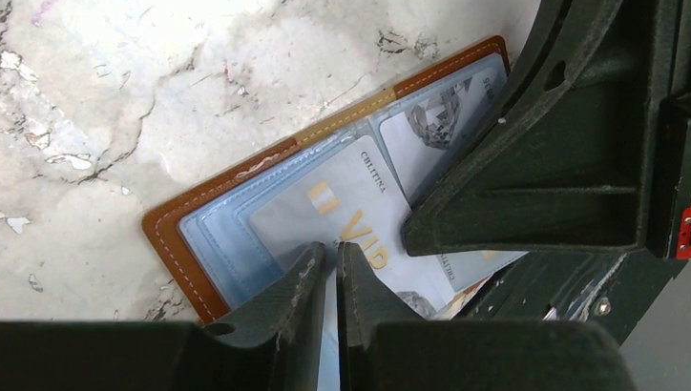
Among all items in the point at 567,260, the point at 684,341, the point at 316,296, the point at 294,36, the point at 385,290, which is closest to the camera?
the point at 385,290

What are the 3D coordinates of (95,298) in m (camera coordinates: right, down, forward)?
(-0.077, 0.032, 0.128)

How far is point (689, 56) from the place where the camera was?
10.6cm

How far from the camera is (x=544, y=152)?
137mm

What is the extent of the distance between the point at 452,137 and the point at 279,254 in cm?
8.4

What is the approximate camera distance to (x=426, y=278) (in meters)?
0.179

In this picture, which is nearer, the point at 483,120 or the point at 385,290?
the point at 385,290

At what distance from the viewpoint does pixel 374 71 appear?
0.518 feet

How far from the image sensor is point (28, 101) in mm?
113

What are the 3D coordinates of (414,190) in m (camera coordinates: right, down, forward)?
(0.028, -0.002, 0.166)

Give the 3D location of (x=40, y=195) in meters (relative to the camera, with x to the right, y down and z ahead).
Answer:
(-0.086, 0.000, 0.118)

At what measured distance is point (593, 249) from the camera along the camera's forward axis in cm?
14.2

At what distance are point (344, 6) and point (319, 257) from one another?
9.0 cm

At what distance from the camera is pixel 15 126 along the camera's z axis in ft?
0.370

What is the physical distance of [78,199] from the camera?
12.2 centimetres

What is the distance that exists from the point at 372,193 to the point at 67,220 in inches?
3.93

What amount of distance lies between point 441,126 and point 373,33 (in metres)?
0.045

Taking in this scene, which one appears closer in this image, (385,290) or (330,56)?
(385,290)

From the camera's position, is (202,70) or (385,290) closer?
(385,290)

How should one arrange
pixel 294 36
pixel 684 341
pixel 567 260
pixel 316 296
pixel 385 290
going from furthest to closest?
1. pixel 684 341
2. pixel 567 260
3. pixel 294 36
4. pixel 316 296
5. pixel 385 290

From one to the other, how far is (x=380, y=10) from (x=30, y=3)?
0.108 metres

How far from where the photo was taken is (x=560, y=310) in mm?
237

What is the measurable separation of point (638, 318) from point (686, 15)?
24.4cm
